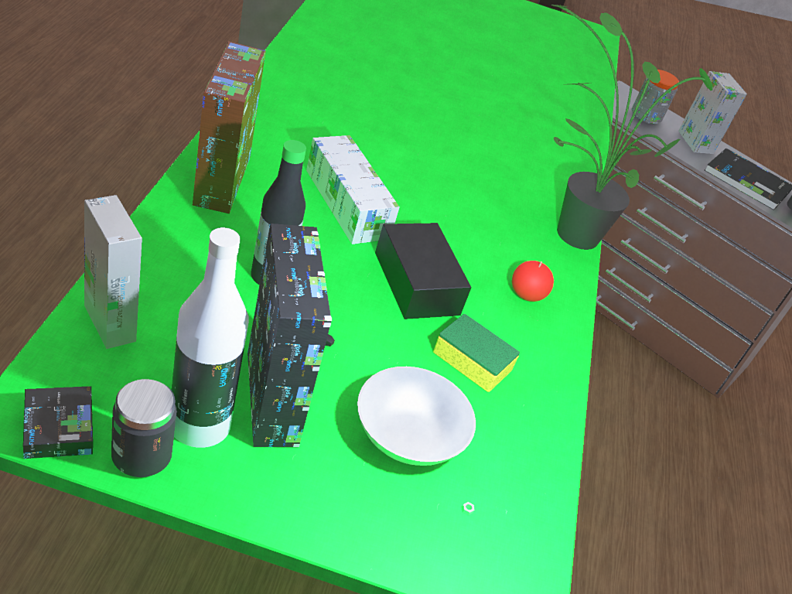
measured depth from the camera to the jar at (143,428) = 3 feet
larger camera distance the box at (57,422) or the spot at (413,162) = the spot at (413,162)
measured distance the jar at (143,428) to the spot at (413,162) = 3 feet
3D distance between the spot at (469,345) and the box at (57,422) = 2 feet
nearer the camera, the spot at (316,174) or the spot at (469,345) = the spot at (469,345)
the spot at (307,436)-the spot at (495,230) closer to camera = the spot at (307,436)
